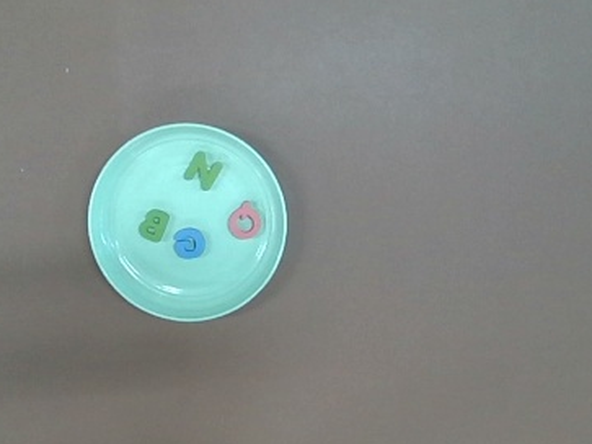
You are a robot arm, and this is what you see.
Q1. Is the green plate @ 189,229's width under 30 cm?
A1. yes

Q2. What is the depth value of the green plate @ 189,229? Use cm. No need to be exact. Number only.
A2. 65

